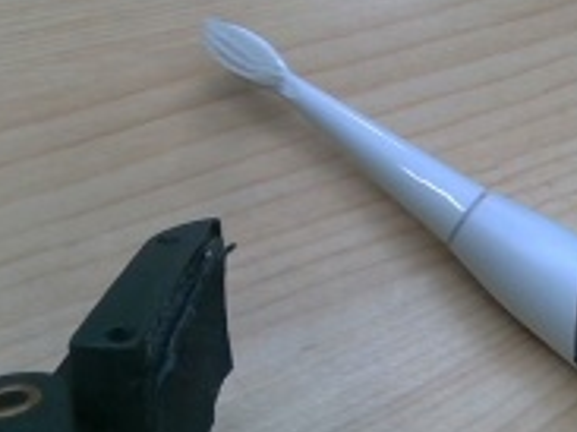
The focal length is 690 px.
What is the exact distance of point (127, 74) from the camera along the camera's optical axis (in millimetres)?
189

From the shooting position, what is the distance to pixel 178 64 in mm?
192

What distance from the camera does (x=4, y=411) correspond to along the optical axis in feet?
0.22

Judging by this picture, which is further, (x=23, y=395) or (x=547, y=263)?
(x=547, y=263)

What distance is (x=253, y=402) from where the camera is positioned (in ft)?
0.48

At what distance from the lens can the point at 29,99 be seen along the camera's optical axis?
0.18 m

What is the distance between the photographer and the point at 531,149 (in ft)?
0.60

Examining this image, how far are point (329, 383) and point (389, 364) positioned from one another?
0.047 feet

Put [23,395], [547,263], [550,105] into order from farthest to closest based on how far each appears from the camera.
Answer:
[550,105]
[547,263]
[23,395]

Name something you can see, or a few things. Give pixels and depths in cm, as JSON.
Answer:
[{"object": "toothbrush", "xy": [408, 184], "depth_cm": 16.5}]

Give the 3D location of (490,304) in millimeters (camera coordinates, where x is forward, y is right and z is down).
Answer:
(160, 48, 21)

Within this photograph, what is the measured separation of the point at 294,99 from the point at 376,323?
0.204ft

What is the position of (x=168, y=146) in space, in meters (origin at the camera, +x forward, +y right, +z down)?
(0.178, -0.030, -0.018)

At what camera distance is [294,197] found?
0.17m

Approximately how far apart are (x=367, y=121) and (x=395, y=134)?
0.53 inches

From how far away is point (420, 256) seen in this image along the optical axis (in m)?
0.17

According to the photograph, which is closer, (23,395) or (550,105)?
(23,395)

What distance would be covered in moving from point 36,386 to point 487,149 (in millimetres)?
142
